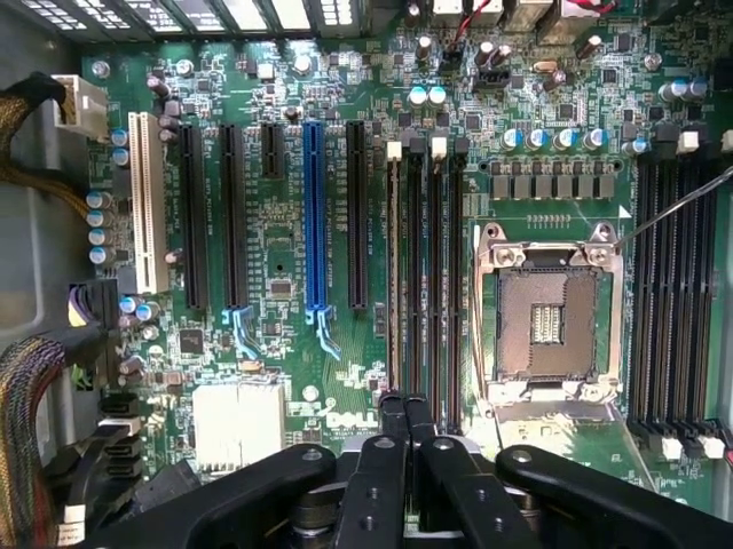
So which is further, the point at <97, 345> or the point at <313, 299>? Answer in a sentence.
Depth comparison of the point at <97, 345> and the point at <313, 299>: the farther is the point at <313, 299>.
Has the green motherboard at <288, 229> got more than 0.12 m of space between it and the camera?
yes
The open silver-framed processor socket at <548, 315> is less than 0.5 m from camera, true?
yes
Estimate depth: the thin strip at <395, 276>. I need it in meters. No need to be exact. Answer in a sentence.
The estimated depth of the thin strip at <395, 276> from the camera is 0.23 m.
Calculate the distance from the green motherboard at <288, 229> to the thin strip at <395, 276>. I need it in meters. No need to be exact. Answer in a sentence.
A straight line from the green motherboard at <288, 229> to the thin strip at <395, 276> would be 0.06 m long.
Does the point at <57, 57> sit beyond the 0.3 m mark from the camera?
no
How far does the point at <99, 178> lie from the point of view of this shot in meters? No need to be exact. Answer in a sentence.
From the lens, the point at <99, 178> is about 0.23 m away.
